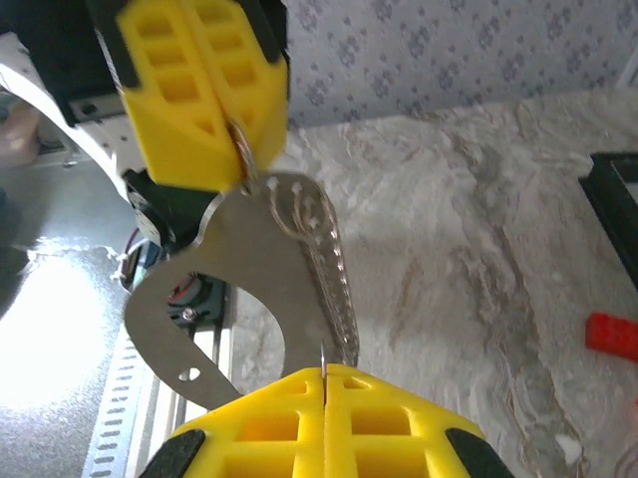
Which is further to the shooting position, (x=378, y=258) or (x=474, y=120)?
(x=474, y=120)

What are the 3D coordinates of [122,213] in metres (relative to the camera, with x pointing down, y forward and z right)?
(-0.038, 0.564, -0.288)

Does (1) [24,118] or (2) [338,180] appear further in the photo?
(1) [24,118]

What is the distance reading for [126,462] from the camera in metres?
0.35

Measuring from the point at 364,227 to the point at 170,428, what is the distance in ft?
1.02

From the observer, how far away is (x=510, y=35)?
0.64 meters

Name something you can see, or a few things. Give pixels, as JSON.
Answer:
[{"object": "keyring", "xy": [249, 259]}, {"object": "key", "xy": [323, 357]}]

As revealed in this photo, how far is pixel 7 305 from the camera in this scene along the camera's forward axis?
1.561 ft

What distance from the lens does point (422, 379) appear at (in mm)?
370

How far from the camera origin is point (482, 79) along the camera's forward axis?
69.2 cm

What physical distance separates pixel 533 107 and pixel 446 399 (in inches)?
20.77

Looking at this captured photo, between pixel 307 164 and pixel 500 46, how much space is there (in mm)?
390

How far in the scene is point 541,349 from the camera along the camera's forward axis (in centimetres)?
37.8

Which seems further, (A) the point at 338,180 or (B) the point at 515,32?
(B) the point at 515,32

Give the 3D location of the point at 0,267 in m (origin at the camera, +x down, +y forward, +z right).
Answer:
(0.038, 0.517, -0.429)

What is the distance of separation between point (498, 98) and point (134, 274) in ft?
2.27

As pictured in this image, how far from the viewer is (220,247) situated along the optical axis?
0.12 metres

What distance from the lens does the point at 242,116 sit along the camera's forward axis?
11.4cm
